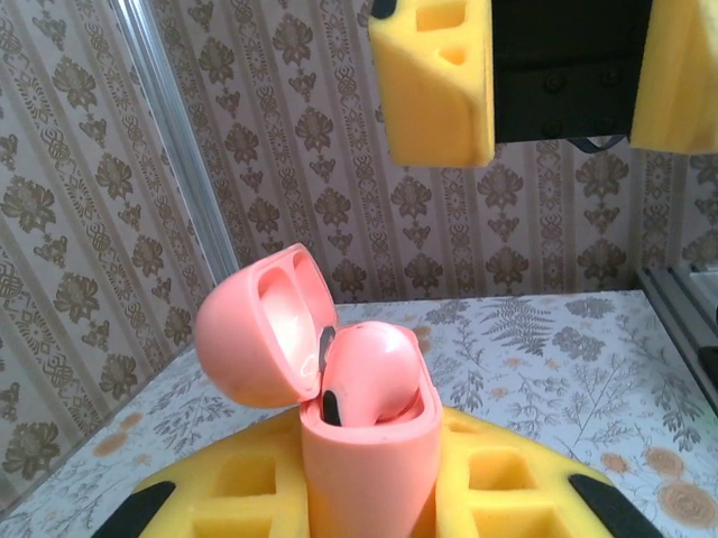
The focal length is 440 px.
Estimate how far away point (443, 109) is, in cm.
8.2
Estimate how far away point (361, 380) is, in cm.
6.4
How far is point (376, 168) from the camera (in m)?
0.713
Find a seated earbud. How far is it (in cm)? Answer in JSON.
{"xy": [370, 383], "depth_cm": 6.4}
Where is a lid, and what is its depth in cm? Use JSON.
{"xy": [263, 319], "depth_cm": 5.8}
